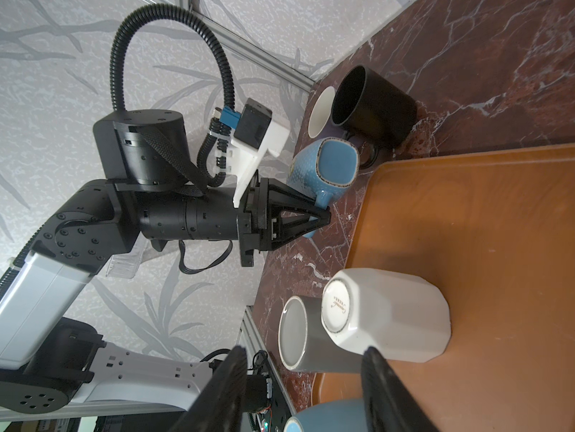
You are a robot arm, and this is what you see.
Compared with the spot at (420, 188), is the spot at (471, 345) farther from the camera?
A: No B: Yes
A
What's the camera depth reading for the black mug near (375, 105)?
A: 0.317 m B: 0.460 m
A
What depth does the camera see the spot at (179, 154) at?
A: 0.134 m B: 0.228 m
B
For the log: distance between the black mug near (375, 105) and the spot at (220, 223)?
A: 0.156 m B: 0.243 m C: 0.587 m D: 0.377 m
B
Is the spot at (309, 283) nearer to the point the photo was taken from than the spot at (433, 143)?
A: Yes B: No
B
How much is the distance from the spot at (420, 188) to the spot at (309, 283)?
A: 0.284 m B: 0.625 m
A
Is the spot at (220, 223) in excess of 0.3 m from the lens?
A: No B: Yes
A
